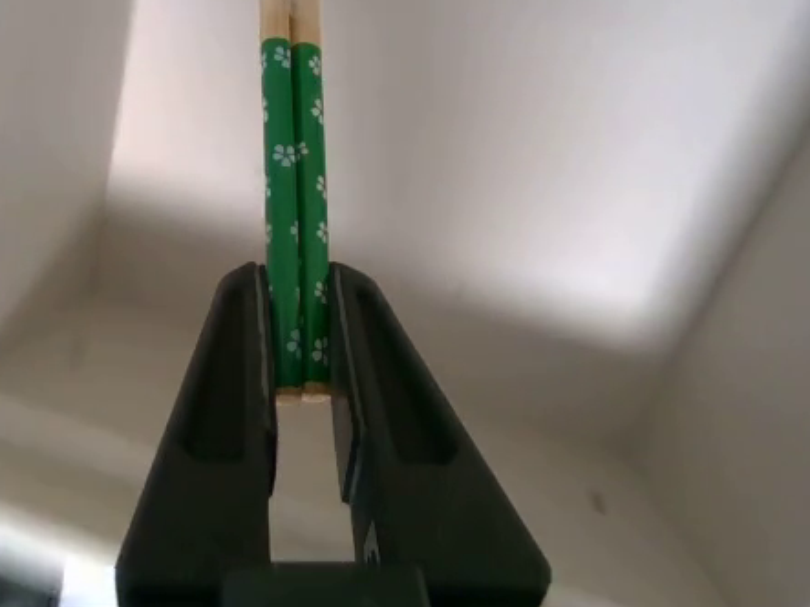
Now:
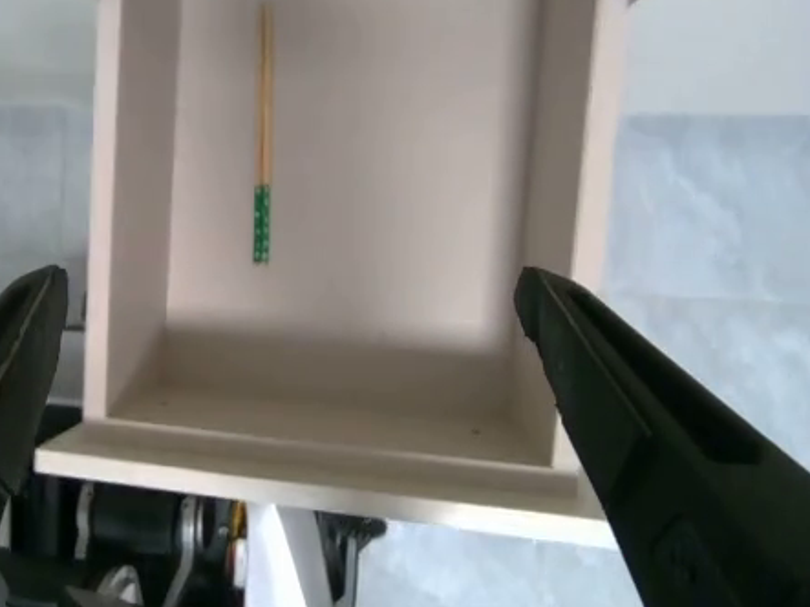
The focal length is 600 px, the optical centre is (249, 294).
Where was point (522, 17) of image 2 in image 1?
out of view
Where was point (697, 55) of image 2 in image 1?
out of view
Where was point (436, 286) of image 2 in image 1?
[565, 224]
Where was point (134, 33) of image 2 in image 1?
out of view
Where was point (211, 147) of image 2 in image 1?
out of view
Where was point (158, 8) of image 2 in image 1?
out of view
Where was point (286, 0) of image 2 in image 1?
out of view
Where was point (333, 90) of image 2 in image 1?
out of view
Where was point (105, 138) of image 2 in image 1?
out of view
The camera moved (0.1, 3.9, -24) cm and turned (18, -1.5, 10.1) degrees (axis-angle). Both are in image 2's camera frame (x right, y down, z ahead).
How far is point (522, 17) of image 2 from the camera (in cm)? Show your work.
In image 1: out of view, so can't triangulate
Estimated depth ≈ 50.2 cm
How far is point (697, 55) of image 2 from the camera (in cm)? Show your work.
In image 1: out of view, so can't triangulate
Estimated depth ≈ 51.0 cm
